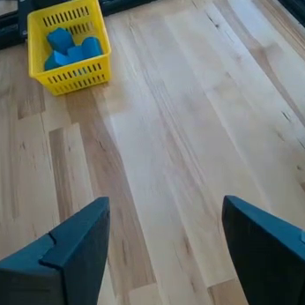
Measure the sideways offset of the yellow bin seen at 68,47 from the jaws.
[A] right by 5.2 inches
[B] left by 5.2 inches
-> [B] left by 5.2 inches
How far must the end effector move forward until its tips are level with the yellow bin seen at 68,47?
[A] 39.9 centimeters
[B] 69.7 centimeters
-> [A] 39.9 centimeters
